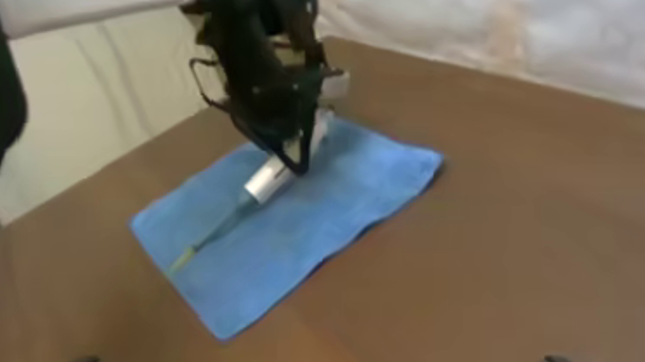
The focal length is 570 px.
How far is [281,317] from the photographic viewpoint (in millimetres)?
526

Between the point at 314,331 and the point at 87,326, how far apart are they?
10.44 inches

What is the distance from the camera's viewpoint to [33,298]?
674 mm

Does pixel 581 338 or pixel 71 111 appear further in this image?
pixel 71 111

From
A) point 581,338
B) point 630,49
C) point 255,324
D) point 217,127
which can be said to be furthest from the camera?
point 217,127

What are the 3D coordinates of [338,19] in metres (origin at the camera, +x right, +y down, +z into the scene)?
(0.030, -0.292, 1.033)

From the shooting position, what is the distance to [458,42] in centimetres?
80.7

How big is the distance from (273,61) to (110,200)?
368mm

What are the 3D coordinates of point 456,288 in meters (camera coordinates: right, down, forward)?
(0.116, 0.093, 0.490)

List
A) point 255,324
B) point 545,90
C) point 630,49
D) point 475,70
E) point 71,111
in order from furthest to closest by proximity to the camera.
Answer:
point 71,111 > point 475,70 > point 545,90 > point 630,49 > point 255,324

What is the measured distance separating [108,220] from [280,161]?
262 millimetres

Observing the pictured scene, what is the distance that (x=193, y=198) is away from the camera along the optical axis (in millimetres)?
733

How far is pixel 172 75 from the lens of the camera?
1244 mm

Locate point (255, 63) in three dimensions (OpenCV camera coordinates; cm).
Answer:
(-6.7, -11.8, 56.9)

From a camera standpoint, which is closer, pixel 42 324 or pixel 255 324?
pixel 255 324

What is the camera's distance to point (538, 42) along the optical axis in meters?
0.691

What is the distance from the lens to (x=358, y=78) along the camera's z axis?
0.865 m

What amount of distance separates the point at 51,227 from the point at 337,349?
51.6cm

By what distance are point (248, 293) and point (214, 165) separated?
10.64 inches

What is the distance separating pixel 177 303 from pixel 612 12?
544mm

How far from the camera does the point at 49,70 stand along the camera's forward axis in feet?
3.525

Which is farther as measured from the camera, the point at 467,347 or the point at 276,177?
the point at 276,177

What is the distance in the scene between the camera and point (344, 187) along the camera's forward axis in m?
0.649
